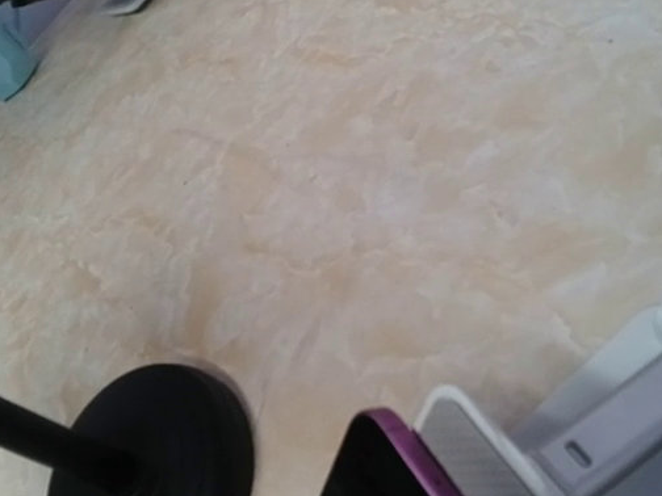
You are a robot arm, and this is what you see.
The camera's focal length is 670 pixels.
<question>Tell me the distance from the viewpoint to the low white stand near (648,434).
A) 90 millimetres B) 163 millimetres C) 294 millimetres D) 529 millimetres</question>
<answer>B) 163 millimetres</answer>
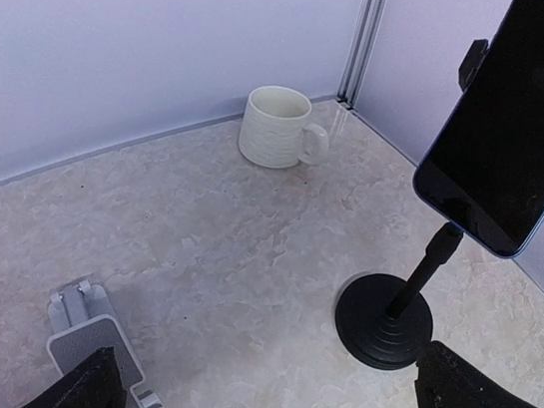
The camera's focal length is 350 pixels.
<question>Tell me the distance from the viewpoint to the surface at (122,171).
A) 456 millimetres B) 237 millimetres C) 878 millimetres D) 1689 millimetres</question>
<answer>A) 456 millimetres</answer>
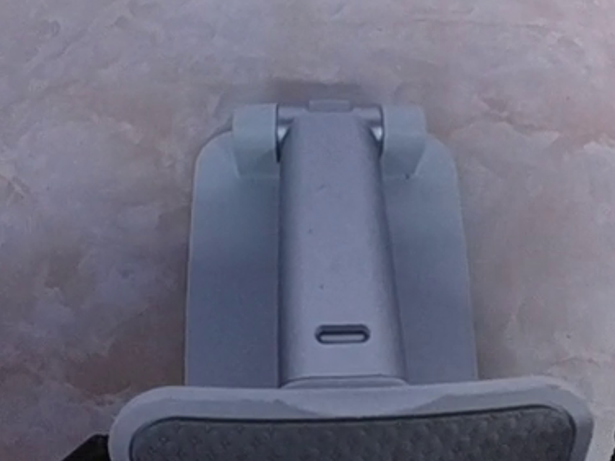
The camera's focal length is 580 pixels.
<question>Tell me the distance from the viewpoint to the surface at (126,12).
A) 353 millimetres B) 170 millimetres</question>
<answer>B) 170 millimetres</answer>
